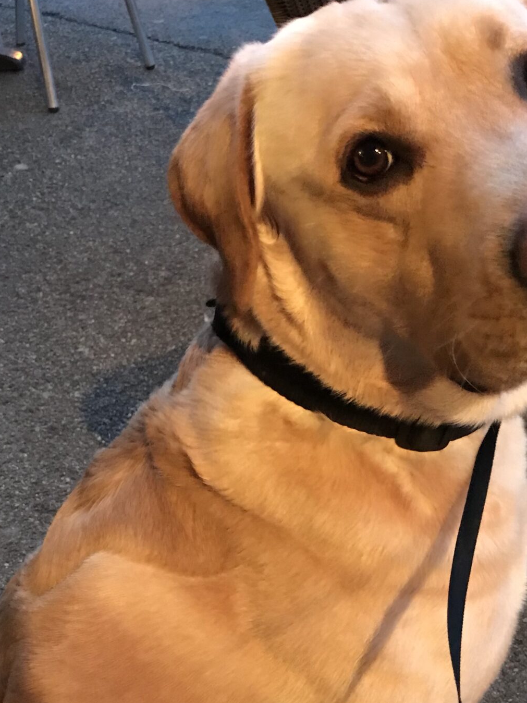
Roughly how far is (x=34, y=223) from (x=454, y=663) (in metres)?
3.07

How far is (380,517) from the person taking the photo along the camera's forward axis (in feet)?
3.99

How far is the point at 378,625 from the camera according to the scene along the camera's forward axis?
1.18 m

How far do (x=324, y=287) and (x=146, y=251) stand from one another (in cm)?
244

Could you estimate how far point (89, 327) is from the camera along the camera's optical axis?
3163 millimetres

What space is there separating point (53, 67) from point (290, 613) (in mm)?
4613

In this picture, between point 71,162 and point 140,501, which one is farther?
point 71,162

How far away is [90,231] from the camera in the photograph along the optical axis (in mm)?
3743

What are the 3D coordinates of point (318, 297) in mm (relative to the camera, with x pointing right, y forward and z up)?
(71, 1225, 69)

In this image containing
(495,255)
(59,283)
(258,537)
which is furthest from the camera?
(59,283)

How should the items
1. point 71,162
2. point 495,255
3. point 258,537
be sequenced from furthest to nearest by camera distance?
point 71,162 > point 258,537 > point 495,255

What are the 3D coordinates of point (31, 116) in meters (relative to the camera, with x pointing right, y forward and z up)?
(-1.11, 4.73, 1.11)

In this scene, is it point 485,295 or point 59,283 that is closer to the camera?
point 485,295

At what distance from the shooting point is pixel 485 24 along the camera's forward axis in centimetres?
122

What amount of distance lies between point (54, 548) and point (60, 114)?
376 centimetres

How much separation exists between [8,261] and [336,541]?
2.69 meters

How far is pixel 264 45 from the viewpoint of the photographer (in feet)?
4.32

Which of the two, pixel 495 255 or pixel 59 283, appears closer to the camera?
pixel 495 255

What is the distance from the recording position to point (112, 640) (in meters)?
1.20

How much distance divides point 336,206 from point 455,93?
20cm

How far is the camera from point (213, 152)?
49.2 inches

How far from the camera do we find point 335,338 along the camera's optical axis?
1.22 metres

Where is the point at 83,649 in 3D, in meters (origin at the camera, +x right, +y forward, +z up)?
(-0.23, 1.19, -0.38)
